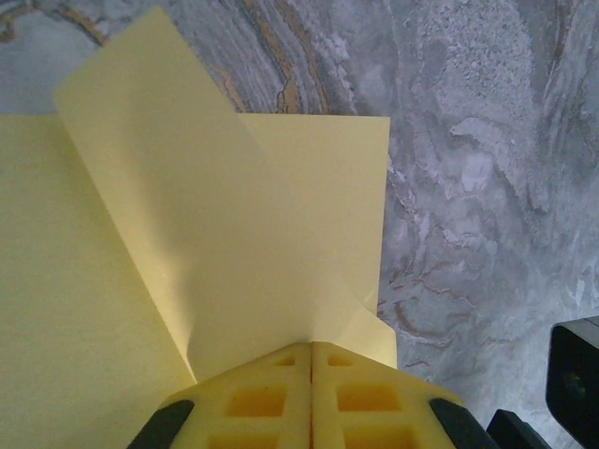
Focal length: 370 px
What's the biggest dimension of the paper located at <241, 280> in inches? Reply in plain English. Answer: Roughly 2.5 inches.
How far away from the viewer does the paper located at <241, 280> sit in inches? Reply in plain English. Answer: It's 2.7 inches away.
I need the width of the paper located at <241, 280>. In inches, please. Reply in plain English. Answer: I'd estimate 1.2 inches.
